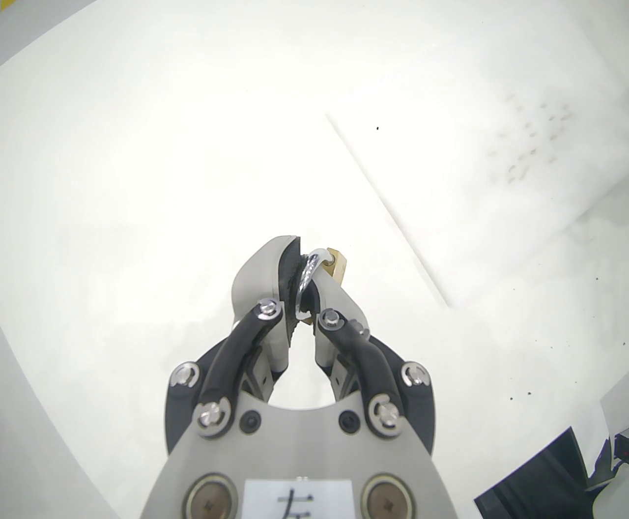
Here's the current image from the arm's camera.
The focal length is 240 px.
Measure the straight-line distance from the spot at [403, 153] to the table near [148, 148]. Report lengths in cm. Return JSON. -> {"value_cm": 21.3}
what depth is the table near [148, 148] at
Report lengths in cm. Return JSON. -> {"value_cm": 18.8}
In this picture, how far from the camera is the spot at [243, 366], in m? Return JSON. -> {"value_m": 0.074}
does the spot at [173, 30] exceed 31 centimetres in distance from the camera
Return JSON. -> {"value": false}
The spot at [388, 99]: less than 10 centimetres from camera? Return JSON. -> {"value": false}
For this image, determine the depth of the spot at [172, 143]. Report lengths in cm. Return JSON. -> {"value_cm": 18.9}
